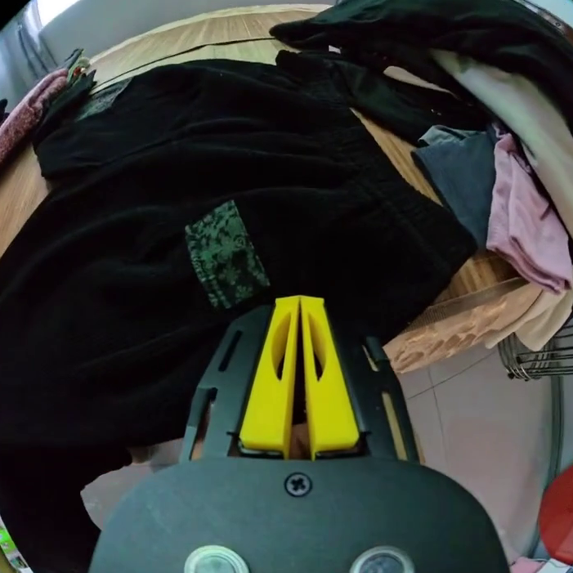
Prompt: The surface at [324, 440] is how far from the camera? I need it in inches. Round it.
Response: 2

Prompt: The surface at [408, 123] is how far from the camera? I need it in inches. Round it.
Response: 12

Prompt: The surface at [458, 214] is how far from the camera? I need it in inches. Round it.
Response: 10

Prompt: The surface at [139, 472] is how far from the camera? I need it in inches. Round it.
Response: 27

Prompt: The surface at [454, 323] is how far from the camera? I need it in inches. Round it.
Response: 9

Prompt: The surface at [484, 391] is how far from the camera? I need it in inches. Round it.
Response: 30

